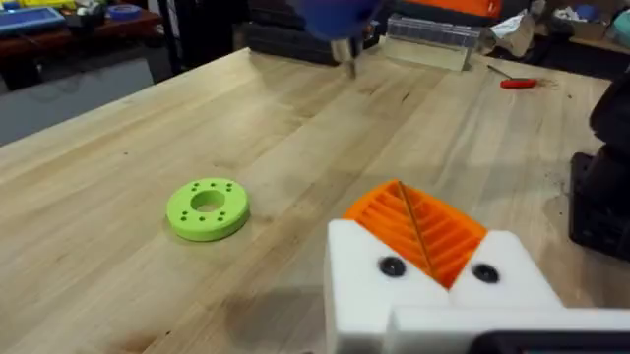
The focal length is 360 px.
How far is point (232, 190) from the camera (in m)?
0.417
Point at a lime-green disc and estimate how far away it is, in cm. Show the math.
Location: (200, 225)
Endpoints: (168, 219), (247, 200)
Apparent size = sqrt((247 - 168)^2 + (219 - 200)^2) = 81 px
True size: about 8.5 cm
Distance from the camera = focal length * true size / apparent size = 360 * 8.5 / 81 = 37.8 cm
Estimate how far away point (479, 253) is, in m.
0.121
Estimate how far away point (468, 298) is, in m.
0.103
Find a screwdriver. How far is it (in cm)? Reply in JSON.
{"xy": [515, 83], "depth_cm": 72.2}
